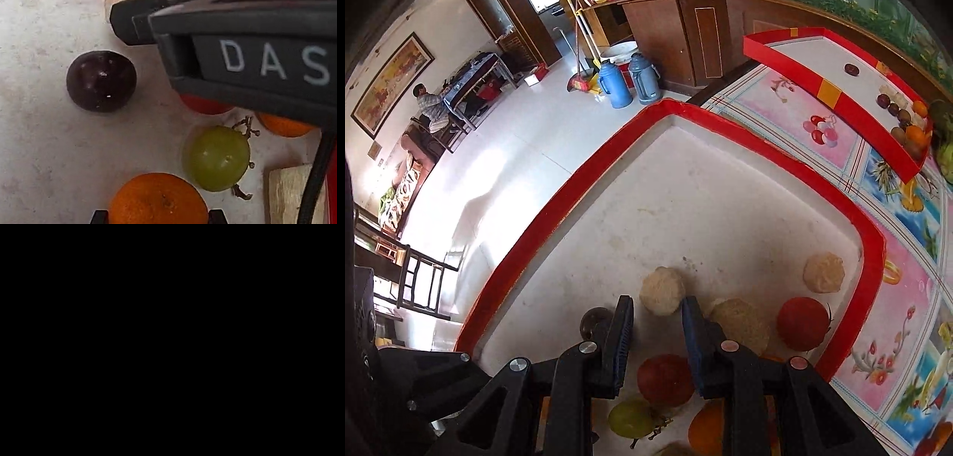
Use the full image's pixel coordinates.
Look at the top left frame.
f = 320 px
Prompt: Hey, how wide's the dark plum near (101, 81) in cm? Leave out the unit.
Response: 3

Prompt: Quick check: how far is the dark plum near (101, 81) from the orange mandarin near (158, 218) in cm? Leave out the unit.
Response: 5

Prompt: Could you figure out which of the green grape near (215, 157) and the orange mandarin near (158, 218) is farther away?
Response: green grape

